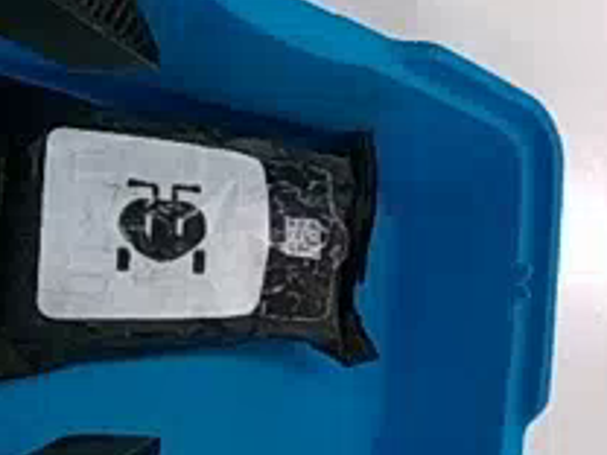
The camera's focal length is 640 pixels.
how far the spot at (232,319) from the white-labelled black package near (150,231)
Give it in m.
0.039m

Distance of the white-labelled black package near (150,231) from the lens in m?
0.202m

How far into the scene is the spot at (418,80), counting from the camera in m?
0.215m

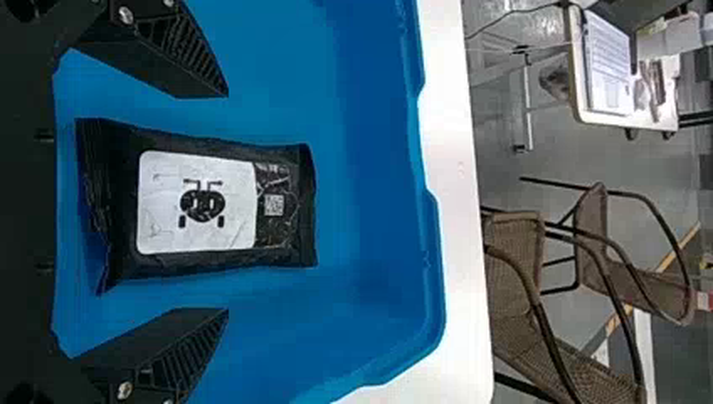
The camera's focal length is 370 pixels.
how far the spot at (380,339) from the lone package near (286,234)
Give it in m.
0.105m

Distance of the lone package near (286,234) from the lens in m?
0.249m

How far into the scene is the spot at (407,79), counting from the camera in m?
0.278m

